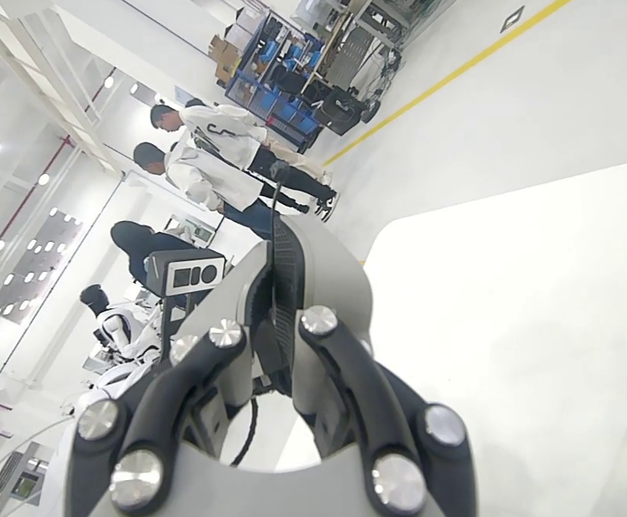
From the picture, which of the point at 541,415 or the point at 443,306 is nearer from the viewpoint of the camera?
the point at 541,415

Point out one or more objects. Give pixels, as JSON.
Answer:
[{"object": "tie", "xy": [273, 193]}]

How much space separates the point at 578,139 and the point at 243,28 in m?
4.483

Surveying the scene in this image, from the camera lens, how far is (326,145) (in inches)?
191.69

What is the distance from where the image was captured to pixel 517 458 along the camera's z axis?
333 mm

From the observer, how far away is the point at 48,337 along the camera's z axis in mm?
5712

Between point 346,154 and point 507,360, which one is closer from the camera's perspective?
point 507,360

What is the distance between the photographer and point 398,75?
11.766 ft

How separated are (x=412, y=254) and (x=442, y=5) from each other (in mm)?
3821

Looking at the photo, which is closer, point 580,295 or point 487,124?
point 580,295

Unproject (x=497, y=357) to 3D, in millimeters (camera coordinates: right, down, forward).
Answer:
(188, 102, 393)

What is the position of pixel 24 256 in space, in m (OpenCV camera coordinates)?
(-5.294, -0.032, 5.642)

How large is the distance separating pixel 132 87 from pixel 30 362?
17.919 ft

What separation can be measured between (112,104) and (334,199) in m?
5.412

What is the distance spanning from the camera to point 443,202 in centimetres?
191.8

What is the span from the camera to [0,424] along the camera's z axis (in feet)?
17.773

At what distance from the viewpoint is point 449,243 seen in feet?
1.792

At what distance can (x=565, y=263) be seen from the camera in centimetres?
38.4
